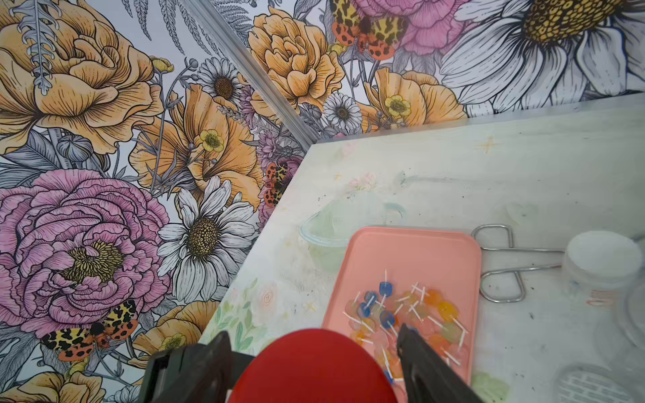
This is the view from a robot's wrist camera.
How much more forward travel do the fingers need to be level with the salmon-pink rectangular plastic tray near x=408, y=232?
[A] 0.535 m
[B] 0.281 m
B
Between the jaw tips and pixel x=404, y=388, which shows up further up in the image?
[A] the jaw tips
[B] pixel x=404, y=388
A
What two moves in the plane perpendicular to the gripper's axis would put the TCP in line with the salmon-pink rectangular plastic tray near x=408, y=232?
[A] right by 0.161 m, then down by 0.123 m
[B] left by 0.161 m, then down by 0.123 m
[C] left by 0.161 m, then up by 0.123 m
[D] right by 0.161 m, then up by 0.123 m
A
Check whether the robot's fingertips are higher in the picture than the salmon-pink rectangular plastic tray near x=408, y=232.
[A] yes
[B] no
B
